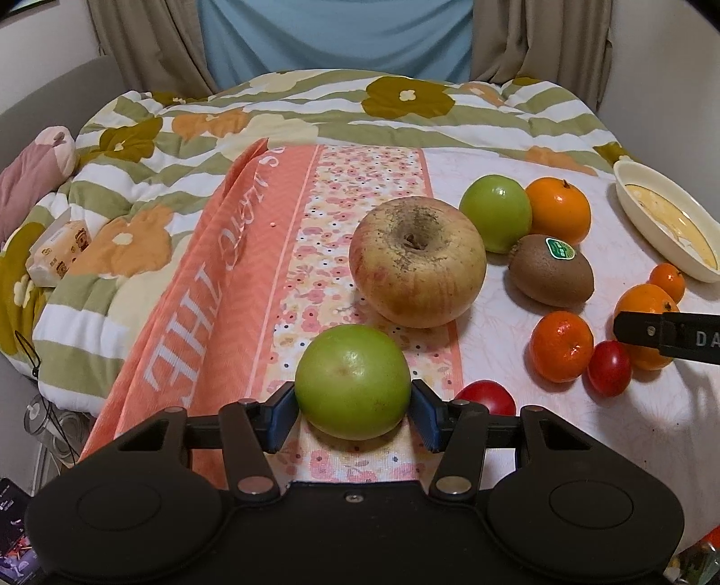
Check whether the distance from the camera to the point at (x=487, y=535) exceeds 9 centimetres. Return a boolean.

false

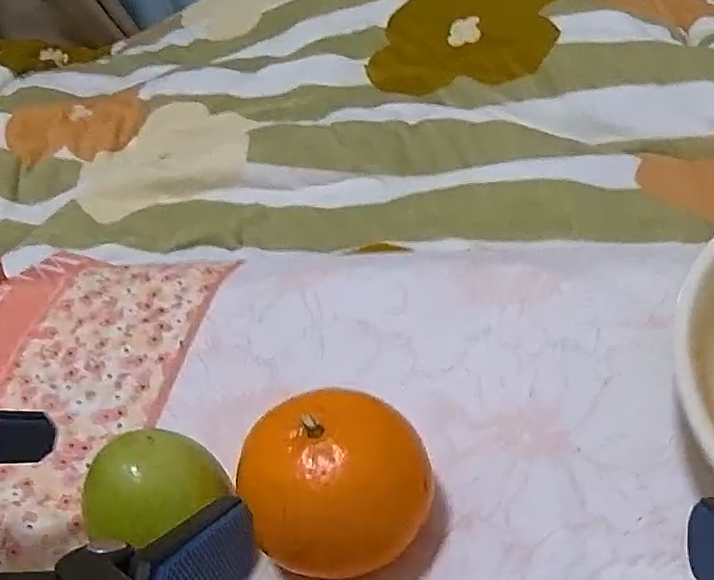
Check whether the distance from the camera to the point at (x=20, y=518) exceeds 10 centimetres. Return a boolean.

true

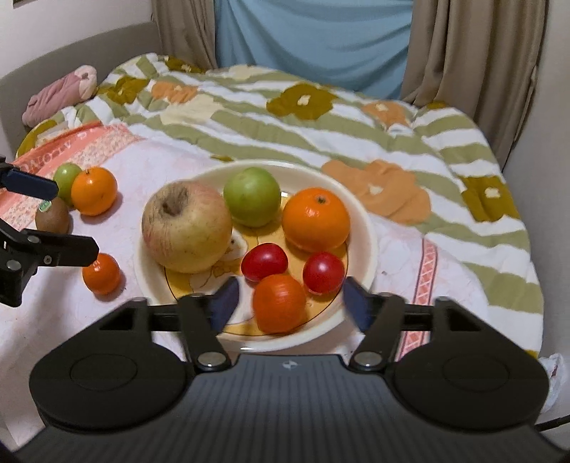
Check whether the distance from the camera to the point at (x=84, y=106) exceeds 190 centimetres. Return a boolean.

false

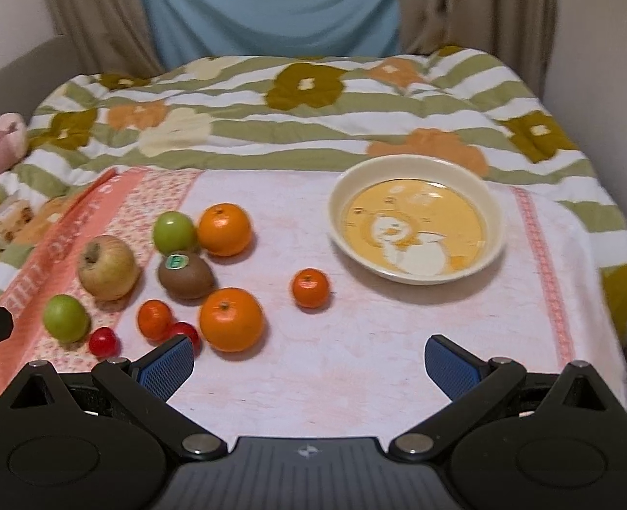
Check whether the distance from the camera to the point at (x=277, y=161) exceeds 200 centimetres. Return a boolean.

false

